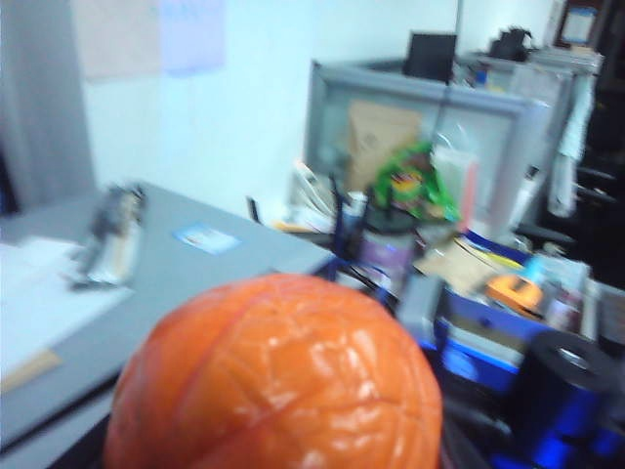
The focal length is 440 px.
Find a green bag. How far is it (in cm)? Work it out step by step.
Pixel: (406, 178)
Endpoints: (395, 153), (422, 219)
Span in pixels = √((422 − 395)² + (219 − 153)²) = 71 px
Actual span ≈ 17.2 cm
Distance from the camera = focal length × actual span / span in pixels = 440 × 17.2 / 71 = 106.6 cm
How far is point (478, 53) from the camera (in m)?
2.66
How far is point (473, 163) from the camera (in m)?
1.01
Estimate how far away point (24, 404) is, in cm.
27.4
